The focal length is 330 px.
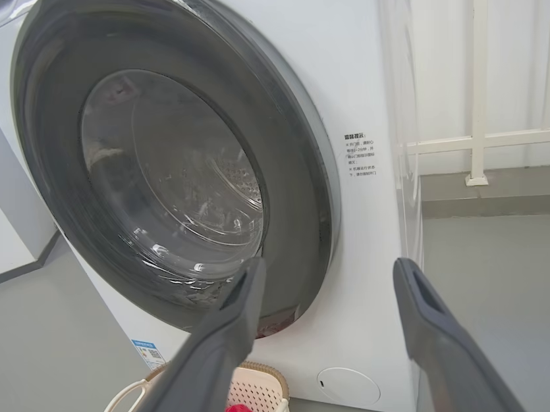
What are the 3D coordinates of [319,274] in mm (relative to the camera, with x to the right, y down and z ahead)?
(49, 77, 354)

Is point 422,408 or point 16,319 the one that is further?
point 16,319

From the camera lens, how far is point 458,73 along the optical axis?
2.941 feet

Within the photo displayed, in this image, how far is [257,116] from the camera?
307 millimetres

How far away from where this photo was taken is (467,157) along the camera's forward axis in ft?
3.331

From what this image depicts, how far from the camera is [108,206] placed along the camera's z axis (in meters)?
0.520

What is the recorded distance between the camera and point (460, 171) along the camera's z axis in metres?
1.062

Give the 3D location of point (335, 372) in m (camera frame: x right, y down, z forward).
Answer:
(0.095, 0.264, 0.491)

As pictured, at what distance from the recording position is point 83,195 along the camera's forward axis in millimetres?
510

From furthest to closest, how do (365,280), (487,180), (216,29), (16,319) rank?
(16,319) > (487,180) > (365,280) > (216,29)

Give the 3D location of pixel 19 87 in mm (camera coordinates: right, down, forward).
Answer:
(-316, -147, 431)

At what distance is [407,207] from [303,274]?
15.6 cm

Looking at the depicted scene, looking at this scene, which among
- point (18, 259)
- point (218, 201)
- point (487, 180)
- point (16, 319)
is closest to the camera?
point (218, 201)

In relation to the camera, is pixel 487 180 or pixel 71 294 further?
pixel 71 294

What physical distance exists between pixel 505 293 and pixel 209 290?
0.653m

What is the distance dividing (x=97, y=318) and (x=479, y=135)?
1.298m

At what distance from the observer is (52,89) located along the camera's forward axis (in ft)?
1.386

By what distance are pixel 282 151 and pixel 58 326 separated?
1.084m

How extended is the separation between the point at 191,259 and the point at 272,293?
0.585ft

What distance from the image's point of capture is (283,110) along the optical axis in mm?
283

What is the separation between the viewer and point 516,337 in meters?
0.562

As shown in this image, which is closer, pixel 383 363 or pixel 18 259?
pixel 383 363

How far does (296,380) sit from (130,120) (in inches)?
18.73
